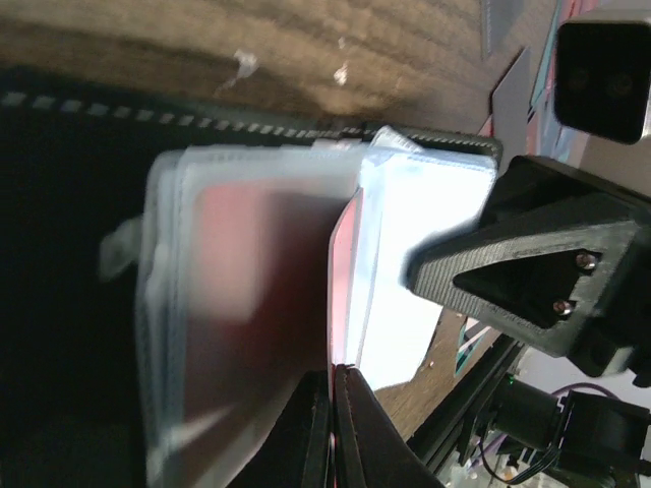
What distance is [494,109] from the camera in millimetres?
211

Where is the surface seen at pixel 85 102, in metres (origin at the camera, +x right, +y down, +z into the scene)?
(-0.038, -0.023, 0.061)

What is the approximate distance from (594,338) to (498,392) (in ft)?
1.08

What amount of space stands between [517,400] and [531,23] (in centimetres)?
37.5

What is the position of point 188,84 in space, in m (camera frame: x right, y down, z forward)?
(-0.026, -0.030, 0.074)

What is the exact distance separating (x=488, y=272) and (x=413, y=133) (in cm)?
7.8

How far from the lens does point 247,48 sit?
0.269ft

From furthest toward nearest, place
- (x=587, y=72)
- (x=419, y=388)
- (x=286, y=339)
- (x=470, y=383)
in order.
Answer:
(x=470, y=383) > (x=419, y=388) > (x=587, y=72) > (x=286, y=339)

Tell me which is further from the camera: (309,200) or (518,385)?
(518,385)

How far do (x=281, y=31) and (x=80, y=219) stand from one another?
0.06 meters

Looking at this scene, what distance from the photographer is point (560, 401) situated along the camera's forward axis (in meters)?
0.44

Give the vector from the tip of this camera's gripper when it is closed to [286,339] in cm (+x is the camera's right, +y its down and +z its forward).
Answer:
(-1.3, -0.8, 2.1)

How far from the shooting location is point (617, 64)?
0.459 feet

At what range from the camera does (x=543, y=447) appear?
1.356ft

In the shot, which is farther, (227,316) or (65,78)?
(227,316)

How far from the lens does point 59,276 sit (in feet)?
0.21

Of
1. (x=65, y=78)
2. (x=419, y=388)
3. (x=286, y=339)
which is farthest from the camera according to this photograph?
(x=419, y=388)

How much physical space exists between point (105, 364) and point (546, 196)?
0.552 feet

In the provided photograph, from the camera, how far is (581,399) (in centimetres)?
41.5

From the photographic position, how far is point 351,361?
0.450 feet

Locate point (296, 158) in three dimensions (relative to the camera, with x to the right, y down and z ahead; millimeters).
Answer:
(-8, -22, 98)

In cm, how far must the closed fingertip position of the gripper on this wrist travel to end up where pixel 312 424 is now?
2.9

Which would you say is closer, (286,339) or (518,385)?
(286,339)

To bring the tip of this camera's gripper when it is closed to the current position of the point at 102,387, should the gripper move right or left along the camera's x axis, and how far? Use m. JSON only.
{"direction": "left", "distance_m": 0.045}

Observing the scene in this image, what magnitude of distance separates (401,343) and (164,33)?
129mm

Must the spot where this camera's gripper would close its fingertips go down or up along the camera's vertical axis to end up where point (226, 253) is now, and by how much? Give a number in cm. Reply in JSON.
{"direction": "up", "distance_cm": 3.3}

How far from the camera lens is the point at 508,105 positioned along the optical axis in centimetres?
22.8
